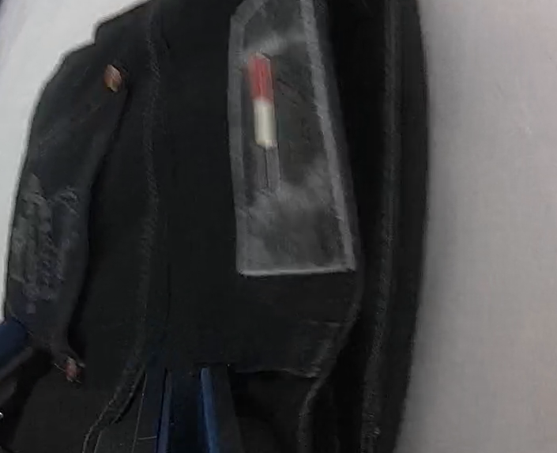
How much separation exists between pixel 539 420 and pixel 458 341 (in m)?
0.030

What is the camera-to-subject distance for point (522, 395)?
10.1cm

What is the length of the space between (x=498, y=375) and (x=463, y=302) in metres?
0.021

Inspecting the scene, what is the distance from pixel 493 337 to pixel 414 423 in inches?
1.18

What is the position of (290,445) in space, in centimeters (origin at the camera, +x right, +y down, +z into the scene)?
(0.4, 4.9, 10.2)

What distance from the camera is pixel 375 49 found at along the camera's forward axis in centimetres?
13.0

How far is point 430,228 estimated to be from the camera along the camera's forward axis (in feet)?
0.435

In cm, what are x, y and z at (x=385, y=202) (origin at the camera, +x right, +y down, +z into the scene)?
(2.7, -0.6, 11.9)

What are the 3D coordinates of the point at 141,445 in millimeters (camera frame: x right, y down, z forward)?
(-26, 43, 85)

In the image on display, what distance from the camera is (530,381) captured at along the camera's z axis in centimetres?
10.1

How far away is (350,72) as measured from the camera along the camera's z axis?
13.2 centimetres

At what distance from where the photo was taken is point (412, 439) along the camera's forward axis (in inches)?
4.54

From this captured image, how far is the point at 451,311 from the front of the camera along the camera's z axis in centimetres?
12.1

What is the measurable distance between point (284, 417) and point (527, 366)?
2.36 inches

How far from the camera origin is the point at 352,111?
0.424 feet

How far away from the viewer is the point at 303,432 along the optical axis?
103 millimetres
